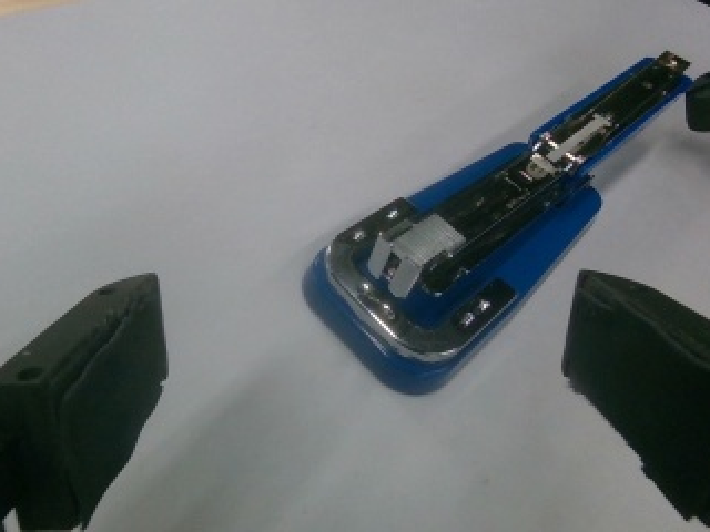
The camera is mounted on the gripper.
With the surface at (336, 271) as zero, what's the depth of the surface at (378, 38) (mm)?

128 millimetres

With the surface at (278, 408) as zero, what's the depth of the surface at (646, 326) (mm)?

-60 millimetres

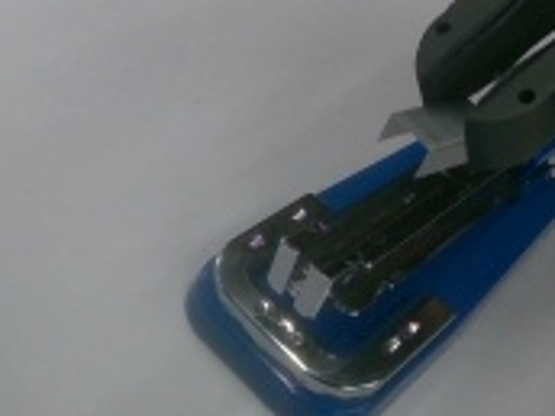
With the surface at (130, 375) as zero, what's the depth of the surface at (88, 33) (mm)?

92 millimetres

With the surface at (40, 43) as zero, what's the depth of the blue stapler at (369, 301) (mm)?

-81 millimetres

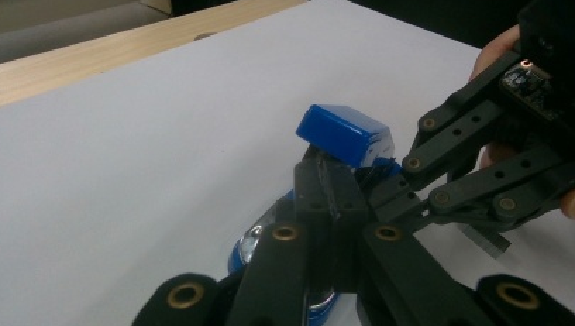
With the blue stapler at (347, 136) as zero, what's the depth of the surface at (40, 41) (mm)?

1067 millimetres

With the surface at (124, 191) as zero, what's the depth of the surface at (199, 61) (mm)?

118 millimetres

